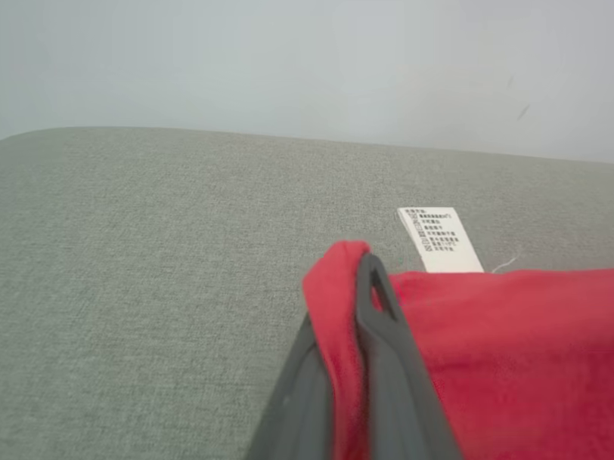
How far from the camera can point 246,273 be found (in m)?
0.203

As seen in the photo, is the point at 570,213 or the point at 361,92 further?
the point at 361,92

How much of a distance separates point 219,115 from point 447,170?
313 millimetres

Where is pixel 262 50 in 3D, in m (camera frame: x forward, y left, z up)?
(0.454, 0.051, 0.213)

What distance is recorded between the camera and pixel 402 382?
65 millimetres

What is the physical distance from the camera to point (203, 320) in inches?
7.01

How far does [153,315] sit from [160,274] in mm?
27

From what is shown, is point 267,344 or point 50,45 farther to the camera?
point 50,45

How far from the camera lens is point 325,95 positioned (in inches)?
18.97

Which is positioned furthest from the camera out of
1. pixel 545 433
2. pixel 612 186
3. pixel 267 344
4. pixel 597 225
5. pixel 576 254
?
pixel 612 186

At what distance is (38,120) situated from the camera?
0.506m

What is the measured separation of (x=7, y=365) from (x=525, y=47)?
560 millimetres

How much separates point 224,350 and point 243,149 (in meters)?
0.217

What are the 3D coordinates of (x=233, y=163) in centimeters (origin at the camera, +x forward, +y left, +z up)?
(31.0, 5.9, 5.4)

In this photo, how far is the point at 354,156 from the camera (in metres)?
0.335

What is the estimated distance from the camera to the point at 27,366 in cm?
16.0

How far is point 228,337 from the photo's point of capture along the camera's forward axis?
0.562 feet

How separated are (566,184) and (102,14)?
0.518 meters

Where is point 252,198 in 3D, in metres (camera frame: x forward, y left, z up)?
(0.264, 0.038, 0.022)

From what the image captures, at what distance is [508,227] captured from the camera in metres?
0.243

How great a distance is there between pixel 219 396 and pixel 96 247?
4.86 inches

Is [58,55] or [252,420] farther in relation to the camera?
[58,55]

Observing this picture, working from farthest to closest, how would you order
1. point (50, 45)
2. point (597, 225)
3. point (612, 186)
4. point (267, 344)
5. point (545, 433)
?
point (50, 45)
point (612, 186)
point (597, 225)
point (267, 344)
point (545, 433)
